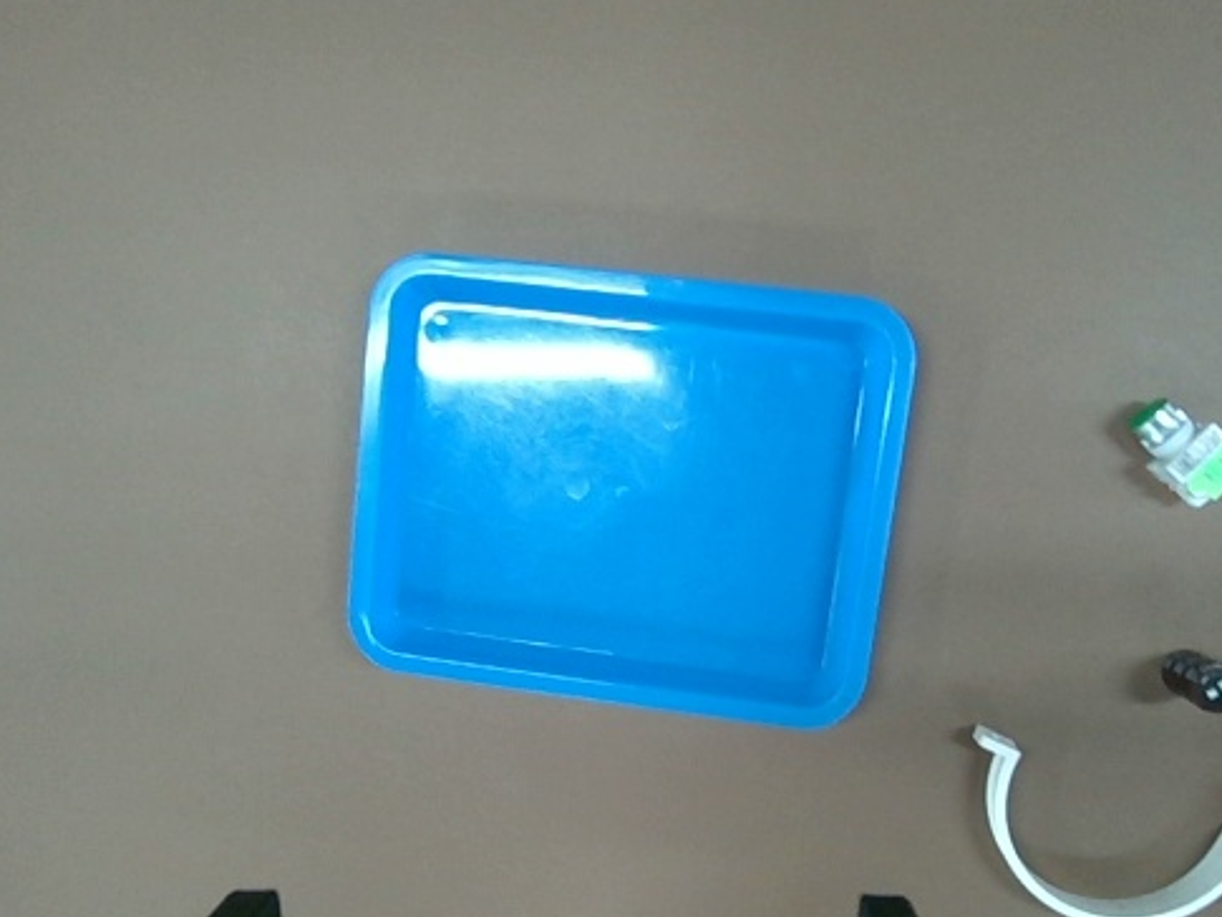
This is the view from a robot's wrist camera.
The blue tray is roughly 335 mm across.
